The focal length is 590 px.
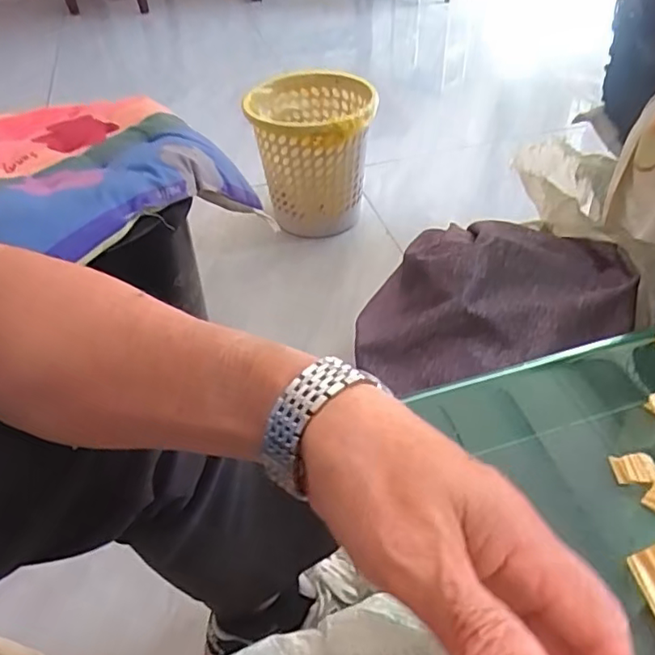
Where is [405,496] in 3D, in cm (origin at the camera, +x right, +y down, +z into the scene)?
(2.6, 5.6, 19.3)

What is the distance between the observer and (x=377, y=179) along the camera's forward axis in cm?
156.0

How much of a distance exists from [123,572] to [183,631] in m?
0.106

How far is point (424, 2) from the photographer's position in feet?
7.077

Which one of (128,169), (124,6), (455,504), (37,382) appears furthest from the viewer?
(124,6)

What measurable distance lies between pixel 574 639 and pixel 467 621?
4.3 centimetres

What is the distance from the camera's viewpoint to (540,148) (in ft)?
3.313

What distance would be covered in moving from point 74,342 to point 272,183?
0.950m

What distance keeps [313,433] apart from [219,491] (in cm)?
21.0

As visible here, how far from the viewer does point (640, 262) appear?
82.1 centimetres

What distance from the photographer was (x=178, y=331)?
26.7 cm

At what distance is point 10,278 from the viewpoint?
30.4cm

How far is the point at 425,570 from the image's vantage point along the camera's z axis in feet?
0.597

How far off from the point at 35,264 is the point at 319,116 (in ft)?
3.273

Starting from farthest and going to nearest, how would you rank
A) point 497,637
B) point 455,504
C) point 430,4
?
point 430,4 > point 455,504 > point 497,637

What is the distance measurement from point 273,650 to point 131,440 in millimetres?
234

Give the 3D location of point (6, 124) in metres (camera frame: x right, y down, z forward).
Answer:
(-0.425, -0.269, 0.776)

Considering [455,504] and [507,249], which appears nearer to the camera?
[455,504]

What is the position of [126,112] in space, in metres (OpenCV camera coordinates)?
(-0.264, -0.282, 0.771)

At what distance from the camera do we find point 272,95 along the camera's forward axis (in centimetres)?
121.0

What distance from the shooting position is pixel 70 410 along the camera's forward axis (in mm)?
285

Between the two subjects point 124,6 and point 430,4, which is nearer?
point 430,4
